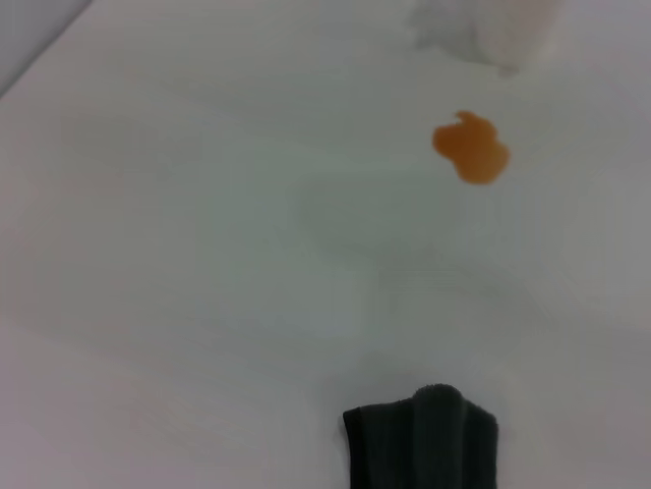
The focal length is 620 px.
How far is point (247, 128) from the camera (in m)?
0.429
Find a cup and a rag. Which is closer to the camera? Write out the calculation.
Cup: at (488, 25), depth ~ 43.9 cm
Rag: at (422, 443), depth ~ 29.0 cm
Compare the depths: 29.0 < 43.9
Closer: rag
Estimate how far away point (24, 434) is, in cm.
31.2
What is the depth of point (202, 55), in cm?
47.4
